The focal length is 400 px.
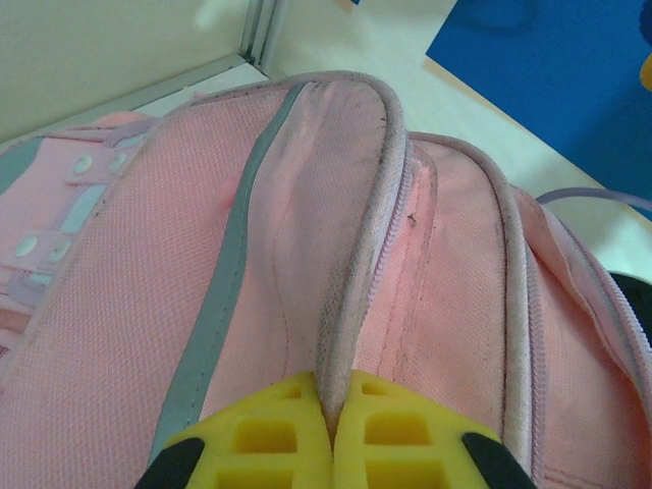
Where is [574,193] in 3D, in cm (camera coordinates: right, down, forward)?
(32.2, -6.4, 51.8)

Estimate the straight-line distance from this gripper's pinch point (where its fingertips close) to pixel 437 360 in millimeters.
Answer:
32

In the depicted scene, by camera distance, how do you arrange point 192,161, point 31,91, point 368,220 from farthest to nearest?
point 31,91
point 192,161
point 368,220

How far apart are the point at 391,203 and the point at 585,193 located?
1.713 feet

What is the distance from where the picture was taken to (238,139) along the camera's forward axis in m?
0.162

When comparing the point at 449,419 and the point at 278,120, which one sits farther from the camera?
the point at 278,120

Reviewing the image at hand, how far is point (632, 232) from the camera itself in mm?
508

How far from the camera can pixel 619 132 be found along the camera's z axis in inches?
17.95

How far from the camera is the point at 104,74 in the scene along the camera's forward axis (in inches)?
17.24

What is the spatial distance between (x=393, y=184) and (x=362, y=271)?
0.087 ft

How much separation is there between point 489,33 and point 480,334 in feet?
1.555

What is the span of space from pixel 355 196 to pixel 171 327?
78 millimetres

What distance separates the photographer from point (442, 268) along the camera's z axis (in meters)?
0.120

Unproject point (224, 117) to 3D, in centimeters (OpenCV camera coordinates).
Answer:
(-4.3, -5.2, 16.6)

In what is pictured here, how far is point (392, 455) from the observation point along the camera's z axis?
58 mm

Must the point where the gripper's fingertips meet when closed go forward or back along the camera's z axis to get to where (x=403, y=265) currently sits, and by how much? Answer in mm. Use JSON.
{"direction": "forward", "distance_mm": 25}

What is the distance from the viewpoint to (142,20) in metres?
0.433

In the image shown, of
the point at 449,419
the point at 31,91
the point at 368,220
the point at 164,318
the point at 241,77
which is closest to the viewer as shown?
the point at 449,419

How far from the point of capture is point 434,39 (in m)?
0.501

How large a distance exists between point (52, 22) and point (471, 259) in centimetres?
42.6

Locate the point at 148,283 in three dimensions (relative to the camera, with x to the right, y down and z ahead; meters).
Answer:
(-0.064, 0.015, 0.142)

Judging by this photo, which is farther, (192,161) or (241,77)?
(241,77)

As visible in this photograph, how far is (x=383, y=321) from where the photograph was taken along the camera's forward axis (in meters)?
0.109

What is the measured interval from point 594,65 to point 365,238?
0.484 metres

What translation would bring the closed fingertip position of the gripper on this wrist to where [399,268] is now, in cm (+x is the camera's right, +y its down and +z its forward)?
(2.0, -2.7, 2.3)

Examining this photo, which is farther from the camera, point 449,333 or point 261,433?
point 449,333

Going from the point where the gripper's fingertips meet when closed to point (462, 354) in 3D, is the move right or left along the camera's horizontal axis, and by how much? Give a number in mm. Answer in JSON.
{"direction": "right", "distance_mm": 34}
